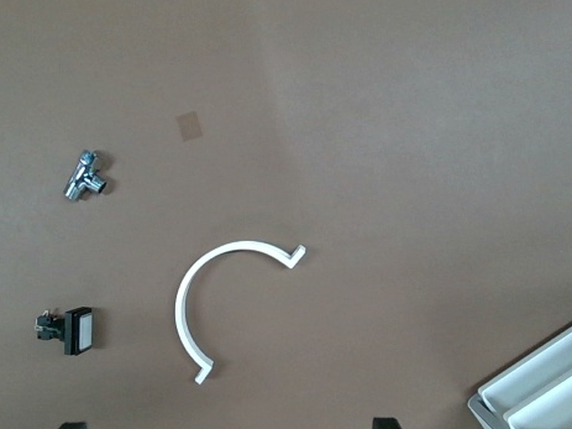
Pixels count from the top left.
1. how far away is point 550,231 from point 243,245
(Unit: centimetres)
35.8
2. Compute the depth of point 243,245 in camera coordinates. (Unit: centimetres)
54.9
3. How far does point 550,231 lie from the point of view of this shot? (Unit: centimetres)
57.0
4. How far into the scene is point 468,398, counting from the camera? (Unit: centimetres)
56.8
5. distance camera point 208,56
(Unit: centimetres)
55.4
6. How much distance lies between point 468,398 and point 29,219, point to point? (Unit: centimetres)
56.4
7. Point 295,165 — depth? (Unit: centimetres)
55.9
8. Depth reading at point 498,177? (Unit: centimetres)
56.7
